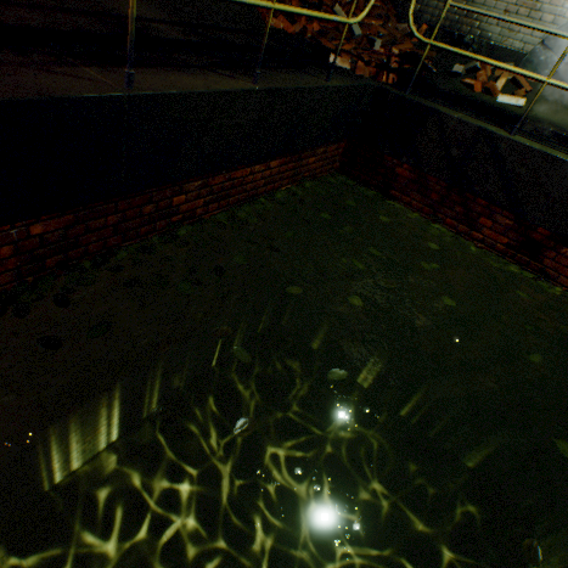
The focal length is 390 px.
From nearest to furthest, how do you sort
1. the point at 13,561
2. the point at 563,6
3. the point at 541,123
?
1. the point at 13,561
2. the point at 541,123
3. the point at 563,6

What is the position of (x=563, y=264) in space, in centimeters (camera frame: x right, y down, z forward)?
(301, -22, 458)

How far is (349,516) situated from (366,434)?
3.97 feet

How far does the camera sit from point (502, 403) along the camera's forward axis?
5582 millimetres

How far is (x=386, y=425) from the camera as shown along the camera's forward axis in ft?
21.7

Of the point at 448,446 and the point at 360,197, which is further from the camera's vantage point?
the point at 448,446

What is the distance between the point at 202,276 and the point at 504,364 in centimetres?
403

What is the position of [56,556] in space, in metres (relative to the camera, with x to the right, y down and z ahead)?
(-2.48, 2.95, 4.07)

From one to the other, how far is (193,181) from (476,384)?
4740 mm

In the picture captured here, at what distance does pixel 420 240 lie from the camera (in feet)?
17.5

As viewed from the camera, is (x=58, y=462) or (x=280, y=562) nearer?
(x=58, y=462)

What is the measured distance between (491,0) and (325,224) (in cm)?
389

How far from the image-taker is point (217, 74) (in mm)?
3116

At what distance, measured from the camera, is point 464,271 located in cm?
519

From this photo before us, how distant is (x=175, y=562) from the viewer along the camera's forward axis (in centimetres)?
469

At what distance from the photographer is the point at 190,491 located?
5.16m

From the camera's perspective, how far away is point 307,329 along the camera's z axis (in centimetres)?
707

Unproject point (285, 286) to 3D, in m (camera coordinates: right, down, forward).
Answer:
(-0.01, 0.03, 6.79)

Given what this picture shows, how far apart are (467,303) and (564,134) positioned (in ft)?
7.23

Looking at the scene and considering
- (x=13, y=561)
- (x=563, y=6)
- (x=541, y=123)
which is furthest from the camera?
(x=563, y=6)

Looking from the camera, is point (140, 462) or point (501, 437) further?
point (501, 437)

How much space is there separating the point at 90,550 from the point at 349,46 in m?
7.28

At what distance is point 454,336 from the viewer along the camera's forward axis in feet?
18.3
